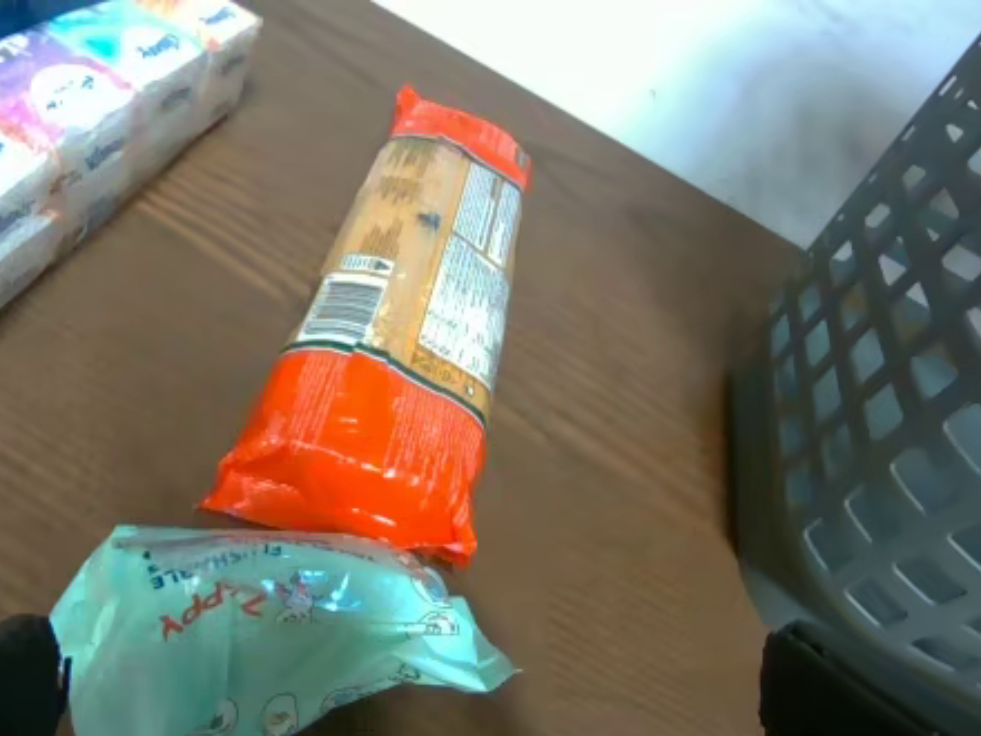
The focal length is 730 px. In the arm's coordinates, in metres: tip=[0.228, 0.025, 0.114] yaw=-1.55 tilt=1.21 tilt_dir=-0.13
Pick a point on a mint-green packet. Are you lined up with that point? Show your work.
Mint-green packet: pixel (284, 650)
Going straight down, the gripper lands: below the image
Error right in the image ~ 0.003 m
Error up in the image ~ 0.036 m
Image right, in the arm's axes = (cos(yaw), sin(yaw)) = (cos(-1.55), sin(-1.55)) = (0.021, -1.000)
Image up, in the arm's axes = (-sin(yaw), cos(yaw)) = (1.000, 0.021)
Move = error right * image right + error up * image up = 0.003 * (0.021, -1.000) + 0.036 * (1.000, 0.021) = (0.036, -0.002) m
Target = tip + move = (0.228, 0.025) + (0.036, -0.002) = (0.264, 0.023) m
Distance to move = sqrt(0.036**2 + (-0.002)**2) = 0.036 m
Lined up (within 0.02 m)? 0.036 >= 0.02, so no
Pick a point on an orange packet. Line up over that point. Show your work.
Orange packet: pixel (395, 335)
Going straight down, the gripper lands: below the image
Error right in the image ~ 0.032 m
Error up in the image ~ 0.167 m
Image right, in the arm's axes = (cos(yaw), sin(yaw)) = (cos(-1.55), sin(-1.55)) = (0.021, -1.000)
Image up, in the arm's axes = (-sin(yaw), cos(yaw)) = (1.000, 0.021)
Move = error right * image right + error up * image up = 0.032 * (0.021, -1.000) + 0.167 * (1.000, 0.021) = (0.168, -0.028) m
Target = tip + move = (0.228, 0.025) + (0.168, -0.028) = (0.396, -0.003) m
Distance to move = sqrt(0.168**2 + (-0.028)**2) = 0.170 m
Lined up to begin with (within 0.02 m)? 0.170 >= 0.02, so no
